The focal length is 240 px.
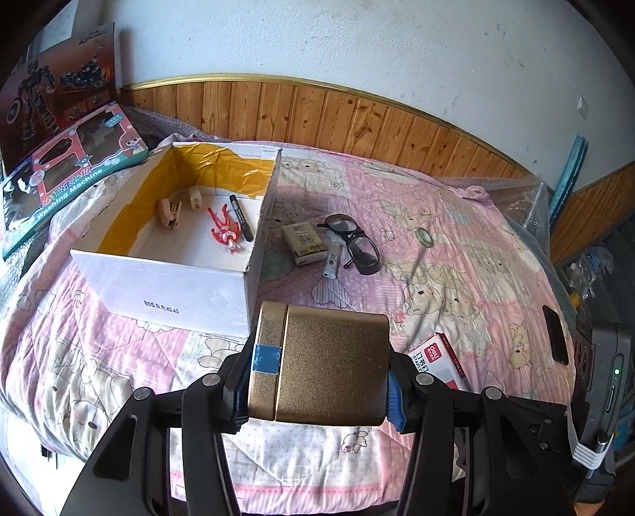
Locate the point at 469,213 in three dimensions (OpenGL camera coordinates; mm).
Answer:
(502, 183, -678)

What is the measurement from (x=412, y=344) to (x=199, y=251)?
14.08 inches

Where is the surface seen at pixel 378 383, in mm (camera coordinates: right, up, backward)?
(23, -43, -83)

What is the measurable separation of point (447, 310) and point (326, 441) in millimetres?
293

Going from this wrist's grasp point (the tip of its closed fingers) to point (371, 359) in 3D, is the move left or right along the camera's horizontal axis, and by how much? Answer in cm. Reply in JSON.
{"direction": "right", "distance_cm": 2.1}

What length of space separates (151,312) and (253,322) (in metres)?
0.135

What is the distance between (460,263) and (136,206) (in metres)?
0.641

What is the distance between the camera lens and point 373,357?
0.285 ft

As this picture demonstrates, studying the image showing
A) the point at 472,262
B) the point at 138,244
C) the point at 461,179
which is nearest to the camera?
the point at 138,244

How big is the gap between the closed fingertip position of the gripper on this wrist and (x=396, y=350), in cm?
21.4

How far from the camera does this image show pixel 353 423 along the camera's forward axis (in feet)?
0.249

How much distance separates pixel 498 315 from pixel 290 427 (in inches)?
17.33

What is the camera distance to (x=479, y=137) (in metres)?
0.625

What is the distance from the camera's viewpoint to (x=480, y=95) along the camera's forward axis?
0.508 m

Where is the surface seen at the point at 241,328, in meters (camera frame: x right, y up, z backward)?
(-0.087, -0.068, -0.268)

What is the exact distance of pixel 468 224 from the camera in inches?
24.52

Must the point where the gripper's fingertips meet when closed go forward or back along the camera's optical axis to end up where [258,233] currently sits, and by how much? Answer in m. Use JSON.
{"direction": "forward", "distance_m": 0.115}

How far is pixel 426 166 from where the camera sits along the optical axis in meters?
0.731

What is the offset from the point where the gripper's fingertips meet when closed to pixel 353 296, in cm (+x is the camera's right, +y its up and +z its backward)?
(5.6, -0.6, -23.5)

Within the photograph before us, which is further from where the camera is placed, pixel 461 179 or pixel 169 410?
pixel 461 179

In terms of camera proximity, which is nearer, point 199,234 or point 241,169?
point 199,234

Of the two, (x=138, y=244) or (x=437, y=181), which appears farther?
(x=437, y=181)

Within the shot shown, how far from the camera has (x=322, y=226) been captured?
1.482 feet

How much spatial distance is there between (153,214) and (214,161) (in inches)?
6.11

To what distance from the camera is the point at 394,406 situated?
0.074m

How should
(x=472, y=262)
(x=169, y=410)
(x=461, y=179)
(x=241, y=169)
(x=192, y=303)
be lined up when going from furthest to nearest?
(x=461, y=179) → (x=472, y=262) → (x=241, y=169) → (x=192, y=303) → (x=169, y=410)

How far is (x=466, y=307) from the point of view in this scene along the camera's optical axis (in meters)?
0.391
